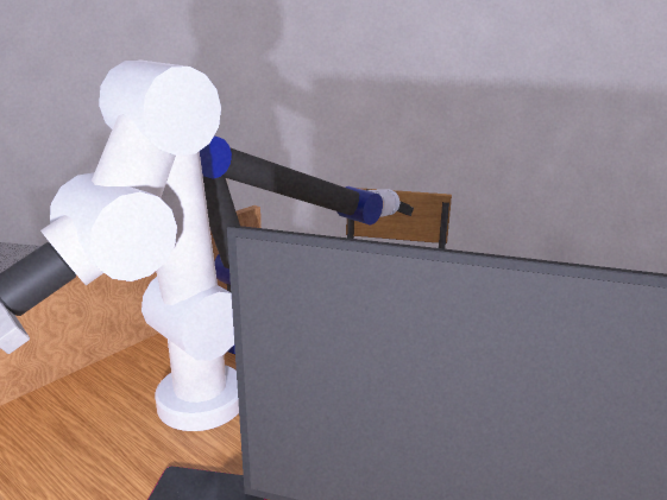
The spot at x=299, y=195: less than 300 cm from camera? yes
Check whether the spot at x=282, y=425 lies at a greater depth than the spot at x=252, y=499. no
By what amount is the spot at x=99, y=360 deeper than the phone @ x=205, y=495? approx. 30.0 cm
